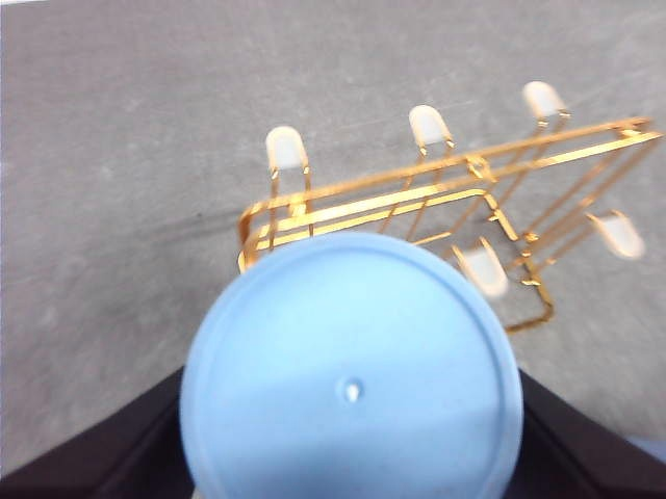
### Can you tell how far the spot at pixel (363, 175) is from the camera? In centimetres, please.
42.6 centimetres, roughly.

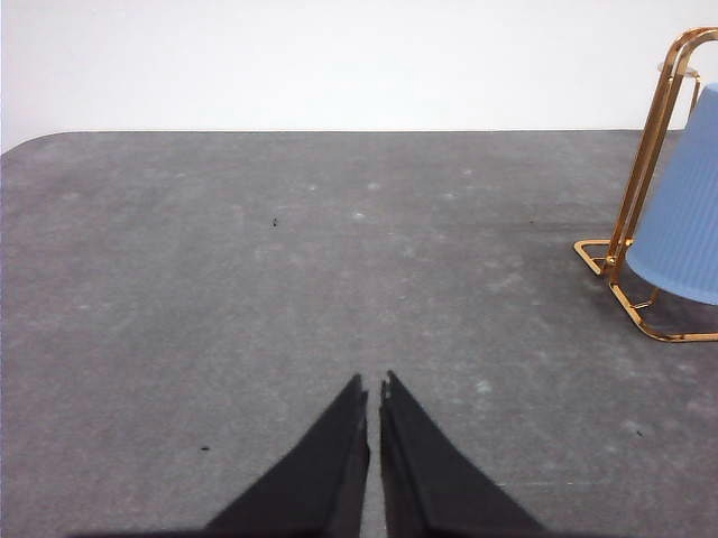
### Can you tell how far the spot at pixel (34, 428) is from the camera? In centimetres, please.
26.3 centimetres, roughly.

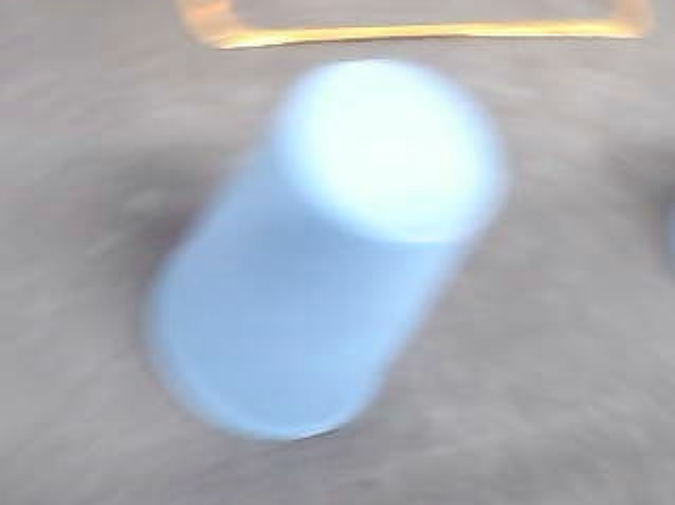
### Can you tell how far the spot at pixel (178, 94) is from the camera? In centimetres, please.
37.5 centimetres, roughly.

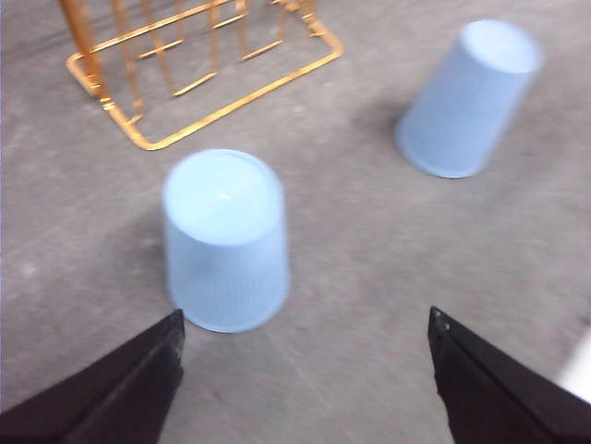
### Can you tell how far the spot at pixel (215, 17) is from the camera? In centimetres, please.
43.6 centimetres, roughly.

